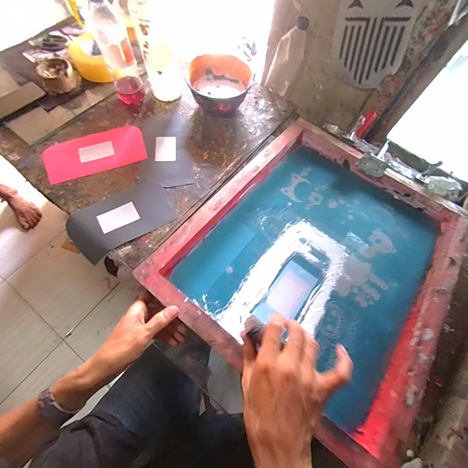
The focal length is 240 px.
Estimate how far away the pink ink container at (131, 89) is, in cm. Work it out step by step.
Edge pixels: (115, 90), (144, 90)
Real size ≈ 7.7 cm
Size in pixels = 144 - 115 = 29 px
Depth = focal length * real size / size in pixels = 240 * 7.7 / 29 = 63.7 cm
